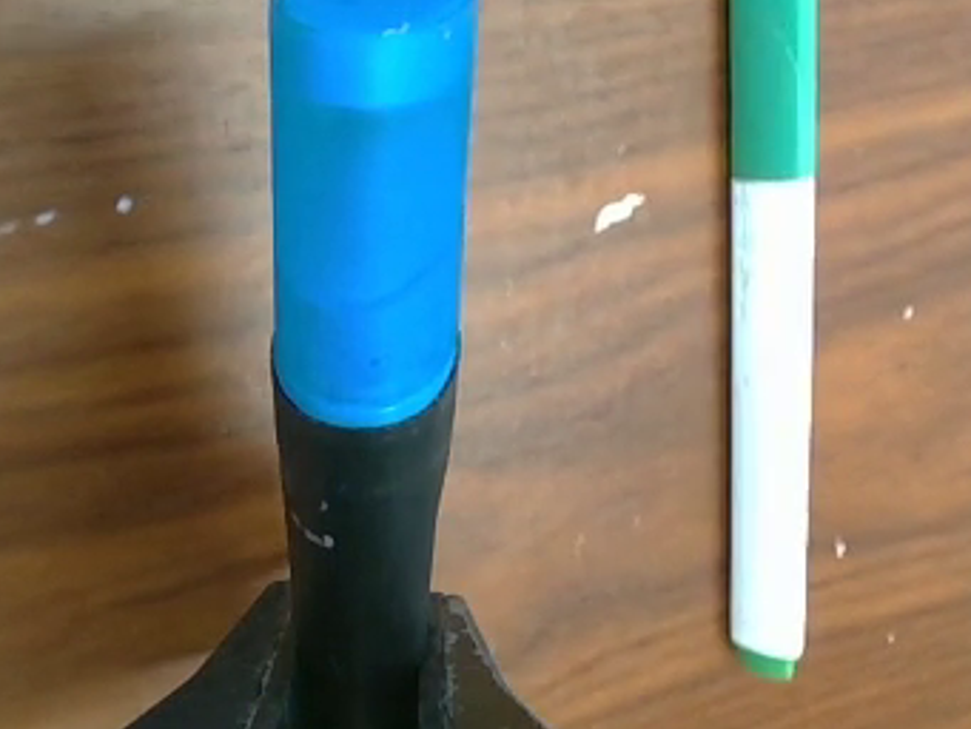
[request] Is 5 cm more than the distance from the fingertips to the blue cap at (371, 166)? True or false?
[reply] False
